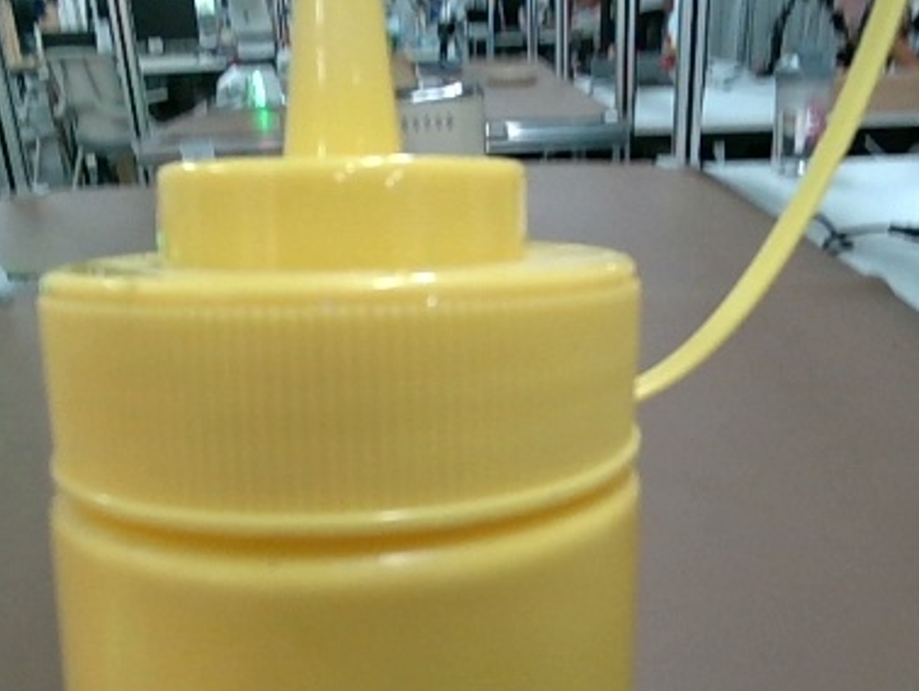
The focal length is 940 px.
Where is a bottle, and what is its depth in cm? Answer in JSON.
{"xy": [341, 619], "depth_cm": 7.2}
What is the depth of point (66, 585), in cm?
8.2
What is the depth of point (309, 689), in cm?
7.3
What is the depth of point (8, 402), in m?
0.741
